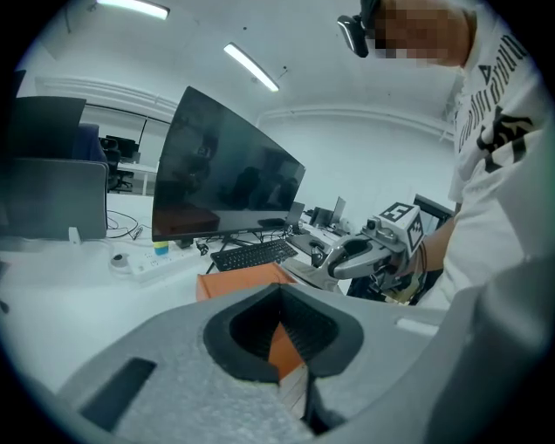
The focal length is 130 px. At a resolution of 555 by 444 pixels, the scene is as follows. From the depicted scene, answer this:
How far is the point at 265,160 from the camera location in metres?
0.451

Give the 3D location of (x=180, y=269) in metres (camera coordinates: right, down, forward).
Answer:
(-0.299, 0.148, 0.341)

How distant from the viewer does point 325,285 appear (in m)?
0.189

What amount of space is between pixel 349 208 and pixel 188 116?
8.269 ft

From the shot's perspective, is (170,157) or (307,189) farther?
(307,189)

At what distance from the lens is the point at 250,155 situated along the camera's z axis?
0.391m

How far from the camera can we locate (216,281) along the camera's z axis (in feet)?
0.919

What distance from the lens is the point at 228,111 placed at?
265 millimetres

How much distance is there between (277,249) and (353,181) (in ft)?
7.354

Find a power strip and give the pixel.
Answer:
(151,261)

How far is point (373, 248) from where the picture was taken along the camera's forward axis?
7.44 inches

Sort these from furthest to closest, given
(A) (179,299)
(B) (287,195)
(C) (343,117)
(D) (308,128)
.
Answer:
(D) (308,128)
(C) (343,117)
(B) (287,195)
(A) (179,299)

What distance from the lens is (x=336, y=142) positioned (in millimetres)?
2310

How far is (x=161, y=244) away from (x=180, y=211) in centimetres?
13.5

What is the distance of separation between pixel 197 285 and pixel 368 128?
3.205 m

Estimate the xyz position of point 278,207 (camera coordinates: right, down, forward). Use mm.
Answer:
(7, -75, 656)

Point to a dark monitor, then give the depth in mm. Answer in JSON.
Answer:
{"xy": [217, 183], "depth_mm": 352}

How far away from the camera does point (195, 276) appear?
347mm

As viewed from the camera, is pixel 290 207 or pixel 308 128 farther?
pixel 308 128
